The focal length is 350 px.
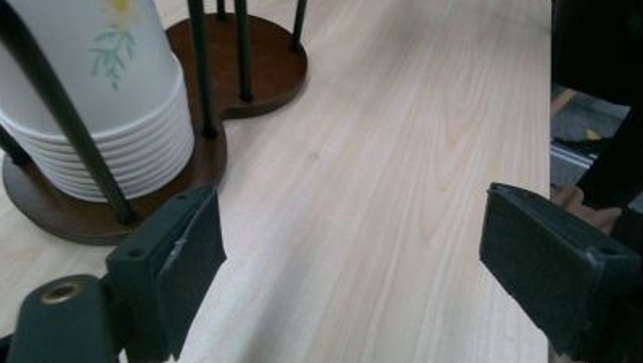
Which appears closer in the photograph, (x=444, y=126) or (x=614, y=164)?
(x=444, y=126)

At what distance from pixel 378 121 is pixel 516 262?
0.173m

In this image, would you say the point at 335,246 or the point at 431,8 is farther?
the point at 431,8

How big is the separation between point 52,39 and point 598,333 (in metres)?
0.156

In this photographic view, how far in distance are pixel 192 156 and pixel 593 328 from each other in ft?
0.584

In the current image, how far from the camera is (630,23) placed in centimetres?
33.2

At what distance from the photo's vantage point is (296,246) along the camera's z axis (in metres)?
0.181

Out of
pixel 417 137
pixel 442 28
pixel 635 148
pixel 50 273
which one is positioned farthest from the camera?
pixel 635 148

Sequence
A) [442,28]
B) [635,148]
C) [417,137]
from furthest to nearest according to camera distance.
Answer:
1. [635,148]
2. [442,28]
3. [417,137]

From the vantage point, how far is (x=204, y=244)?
87 millimetres

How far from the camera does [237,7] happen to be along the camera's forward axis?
17.0 cm

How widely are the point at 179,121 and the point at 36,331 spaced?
0.124 meters

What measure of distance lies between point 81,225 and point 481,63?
32.0 centimetres

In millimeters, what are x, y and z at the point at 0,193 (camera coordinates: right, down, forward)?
(-160, 6, 171)

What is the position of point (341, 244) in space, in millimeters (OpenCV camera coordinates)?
(11, 34, 185)

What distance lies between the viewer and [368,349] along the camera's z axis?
0.517ft

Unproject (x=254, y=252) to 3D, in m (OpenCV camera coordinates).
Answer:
(-0.034, 0.036, 0.175)

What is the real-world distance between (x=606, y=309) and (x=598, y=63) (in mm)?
1433

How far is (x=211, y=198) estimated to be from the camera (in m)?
0.093

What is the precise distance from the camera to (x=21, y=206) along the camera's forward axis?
0.158 meters

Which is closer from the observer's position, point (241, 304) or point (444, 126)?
point (241, 304)

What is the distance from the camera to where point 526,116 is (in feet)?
0.902

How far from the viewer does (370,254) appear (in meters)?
0.185
